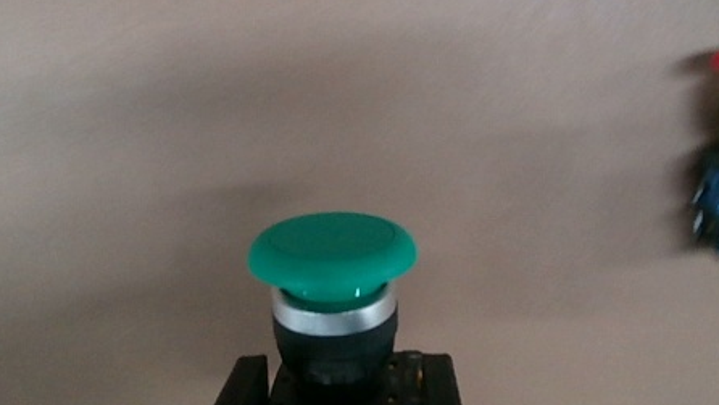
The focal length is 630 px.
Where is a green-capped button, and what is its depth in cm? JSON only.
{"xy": [332, 258], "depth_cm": 13.8}
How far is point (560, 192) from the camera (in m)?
0.245
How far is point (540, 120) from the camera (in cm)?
23.9
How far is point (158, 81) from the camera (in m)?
0.242
